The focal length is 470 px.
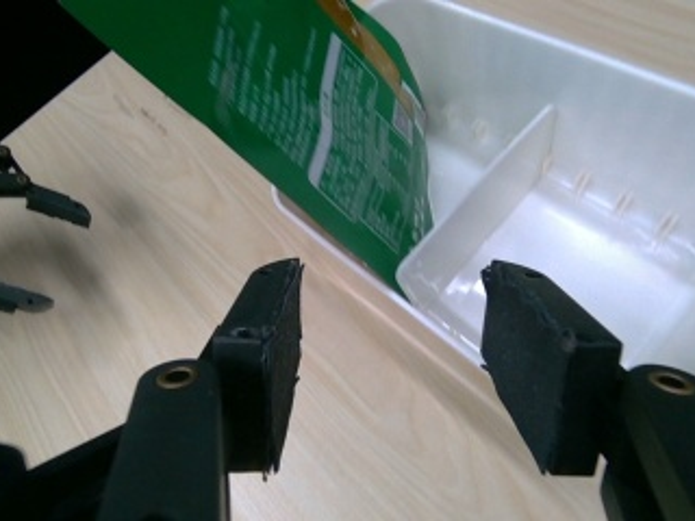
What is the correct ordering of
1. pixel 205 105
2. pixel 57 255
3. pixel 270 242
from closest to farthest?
1. pixel 205 105
2. pixel 270 242
3. pixel 57 255

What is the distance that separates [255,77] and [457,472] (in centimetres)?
20.9

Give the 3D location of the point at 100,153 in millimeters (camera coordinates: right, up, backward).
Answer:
(-223, 97, -424)

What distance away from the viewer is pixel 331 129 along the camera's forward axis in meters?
0.20

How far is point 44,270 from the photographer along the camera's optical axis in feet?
1.25

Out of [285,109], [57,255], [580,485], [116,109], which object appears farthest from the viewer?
[116,109]

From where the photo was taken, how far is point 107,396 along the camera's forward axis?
315 mm

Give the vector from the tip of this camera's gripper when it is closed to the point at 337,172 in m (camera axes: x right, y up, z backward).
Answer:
(-0.013, 0.046, -0.090)

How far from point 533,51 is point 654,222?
0.383ft

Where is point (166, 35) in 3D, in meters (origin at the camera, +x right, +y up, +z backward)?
(-0.052, 0.064, -0.134)

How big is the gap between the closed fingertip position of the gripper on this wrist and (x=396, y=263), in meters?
0.13

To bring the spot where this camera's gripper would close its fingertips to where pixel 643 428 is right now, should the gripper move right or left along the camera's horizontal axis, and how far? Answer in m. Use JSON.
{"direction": "right", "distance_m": 0.029}

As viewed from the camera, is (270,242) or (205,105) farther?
(270,242)

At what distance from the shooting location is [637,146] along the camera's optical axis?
9.37 inches

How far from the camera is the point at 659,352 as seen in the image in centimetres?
23.8

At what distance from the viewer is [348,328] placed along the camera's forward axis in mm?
290

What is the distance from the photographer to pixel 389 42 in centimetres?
26.3

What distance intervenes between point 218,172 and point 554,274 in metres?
0.26

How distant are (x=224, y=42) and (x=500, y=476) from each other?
23.0 cm

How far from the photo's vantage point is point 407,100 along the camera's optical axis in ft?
0.88

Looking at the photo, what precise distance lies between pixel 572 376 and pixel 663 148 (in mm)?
211

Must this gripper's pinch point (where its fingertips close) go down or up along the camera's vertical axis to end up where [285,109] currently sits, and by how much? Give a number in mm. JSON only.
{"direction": "up", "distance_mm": 65}

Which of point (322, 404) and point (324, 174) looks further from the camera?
point (322, 404)

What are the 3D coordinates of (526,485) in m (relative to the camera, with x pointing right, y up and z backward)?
(0.089, -0.111, -0.232)

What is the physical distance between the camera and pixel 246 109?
0.16m

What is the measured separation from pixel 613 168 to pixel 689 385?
0.756 feet
